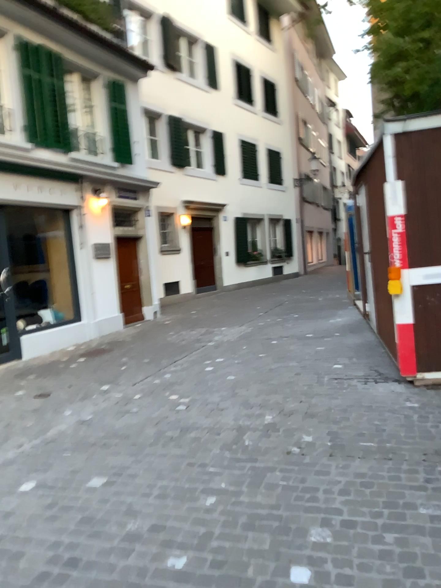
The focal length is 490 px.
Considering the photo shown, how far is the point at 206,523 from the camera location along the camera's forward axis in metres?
2.55

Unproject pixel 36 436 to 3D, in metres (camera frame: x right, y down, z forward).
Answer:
(-1.56, 1.27, 4.17)

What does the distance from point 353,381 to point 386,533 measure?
2.54 metres

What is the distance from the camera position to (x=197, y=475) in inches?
123

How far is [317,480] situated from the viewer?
2879 millimetres

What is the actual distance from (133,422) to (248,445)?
4.01 feet

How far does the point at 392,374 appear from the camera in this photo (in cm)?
483

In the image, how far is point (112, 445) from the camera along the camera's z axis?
12.4 feet

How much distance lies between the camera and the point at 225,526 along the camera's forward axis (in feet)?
8.25

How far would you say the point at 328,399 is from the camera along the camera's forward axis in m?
4.31

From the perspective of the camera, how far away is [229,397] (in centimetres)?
471

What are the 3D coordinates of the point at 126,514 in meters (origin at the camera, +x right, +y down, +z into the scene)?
(-0.52, 1.27, 2.73)

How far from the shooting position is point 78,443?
391 centimetres

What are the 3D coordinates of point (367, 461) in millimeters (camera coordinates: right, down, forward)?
(924, 1087, 3045)

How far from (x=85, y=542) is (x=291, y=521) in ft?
3.50
